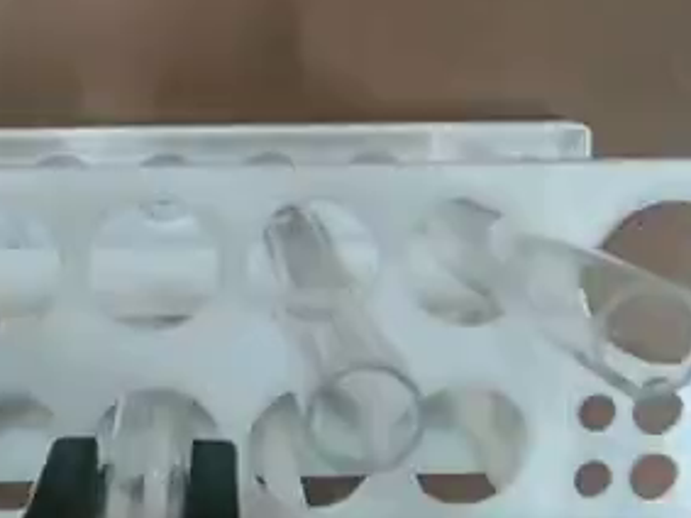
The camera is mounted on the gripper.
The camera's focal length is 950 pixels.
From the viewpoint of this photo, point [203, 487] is 13.3cm away.
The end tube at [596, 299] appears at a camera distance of 17.4cm.
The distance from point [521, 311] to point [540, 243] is 1.3cm.
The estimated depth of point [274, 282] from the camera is 16.9cm.
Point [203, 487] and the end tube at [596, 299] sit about 7.9cm from each other.
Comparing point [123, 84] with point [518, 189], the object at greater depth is point [123, 84].
